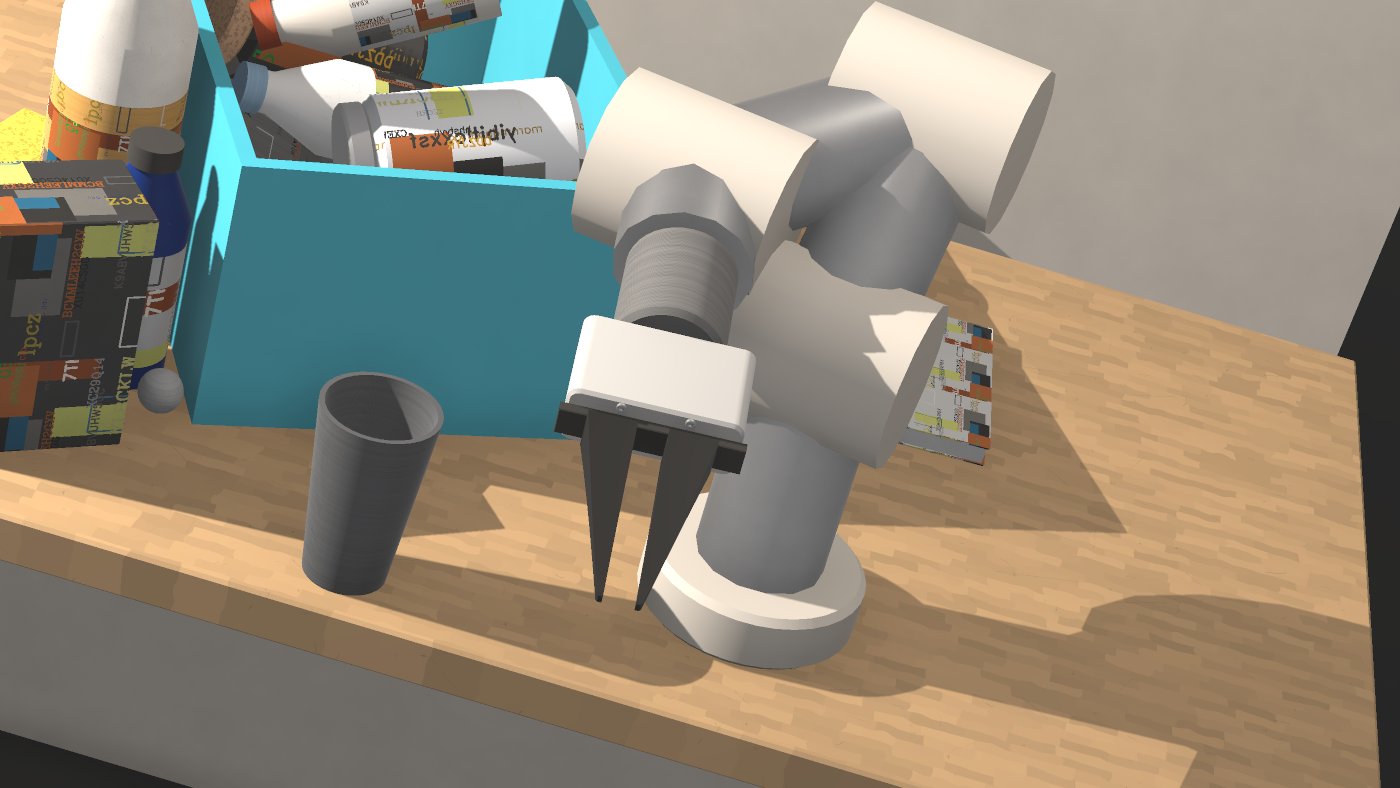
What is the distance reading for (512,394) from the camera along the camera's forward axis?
181.8 centimetres

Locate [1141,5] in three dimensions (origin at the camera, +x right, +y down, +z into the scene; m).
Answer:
(0.311, -0.273, 2.197)

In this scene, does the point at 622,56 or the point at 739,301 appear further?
the point at 622,56

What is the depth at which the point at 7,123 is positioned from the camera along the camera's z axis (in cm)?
193.0

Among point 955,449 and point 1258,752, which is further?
point 955,449

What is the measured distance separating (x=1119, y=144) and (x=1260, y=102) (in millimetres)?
105

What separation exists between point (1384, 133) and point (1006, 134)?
2.184 ft

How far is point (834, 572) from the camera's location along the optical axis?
5.700 feet

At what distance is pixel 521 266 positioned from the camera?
1.768 metres

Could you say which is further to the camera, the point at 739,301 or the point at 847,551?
the point at 847,551

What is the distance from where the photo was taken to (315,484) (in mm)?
1641

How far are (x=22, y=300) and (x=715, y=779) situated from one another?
107.9cm

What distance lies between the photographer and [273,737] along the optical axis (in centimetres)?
264.0

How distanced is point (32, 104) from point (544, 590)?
55.1cm

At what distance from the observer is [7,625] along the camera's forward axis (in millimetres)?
2624

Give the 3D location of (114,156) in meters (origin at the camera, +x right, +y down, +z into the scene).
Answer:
(-0.330, -0.134, 1.758)

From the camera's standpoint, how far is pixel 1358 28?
2181 millimetres
